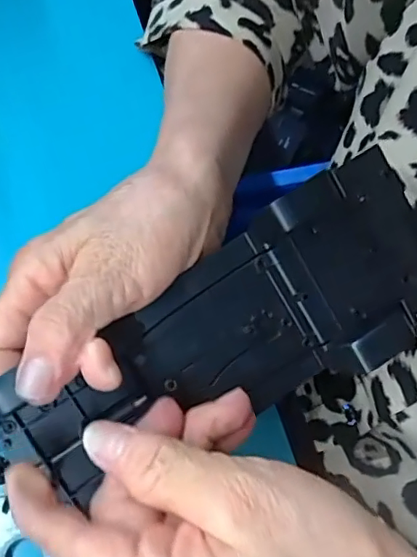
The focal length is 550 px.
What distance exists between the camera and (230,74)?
285 millimetres

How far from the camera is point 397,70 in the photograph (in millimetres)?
261

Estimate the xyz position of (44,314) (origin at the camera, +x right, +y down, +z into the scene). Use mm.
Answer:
(-58, 13, 189)

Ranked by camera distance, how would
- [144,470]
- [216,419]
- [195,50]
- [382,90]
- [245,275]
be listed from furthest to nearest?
[195,50], [382,90], [245,275], [216,419], [144,470]

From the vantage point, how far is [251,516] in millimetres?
163

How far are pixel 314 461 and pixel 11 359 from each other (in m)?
0.19

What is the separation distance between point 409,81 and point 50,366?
18.2cm

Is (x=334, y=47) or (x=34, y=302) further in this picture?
(x=334, y=47)

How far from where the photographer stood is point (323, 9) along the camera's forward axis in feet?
1.00

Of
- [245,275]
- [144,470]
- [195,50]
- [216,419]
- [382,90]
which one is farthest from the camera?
[195,50]

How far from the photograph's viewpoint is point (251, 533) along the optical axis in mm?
161

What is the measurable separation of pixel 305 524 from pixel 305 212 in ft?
0.38

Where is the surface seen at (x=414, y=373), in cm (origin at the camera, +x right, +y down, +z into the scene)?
(9.4, 4.4, 26.1)

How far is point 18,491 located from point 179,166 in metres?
0.14

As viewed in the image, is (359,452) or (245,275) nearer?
(245,275)

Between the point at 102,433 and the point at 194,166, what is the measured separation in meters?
0.11

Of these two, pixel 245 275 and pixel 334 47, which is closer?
pixel 245 275

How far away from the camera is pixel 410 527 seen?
0.28 metres

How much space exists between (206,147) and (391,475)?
0.19 m

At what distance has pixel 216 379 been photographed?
9.05 inches

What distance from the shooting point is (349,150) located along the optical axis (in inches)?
11.19

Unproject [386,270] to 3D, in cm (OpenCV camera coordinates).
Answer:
(7.6, -0.3, 24.5)

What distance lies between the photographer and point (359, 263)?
0.793 feet
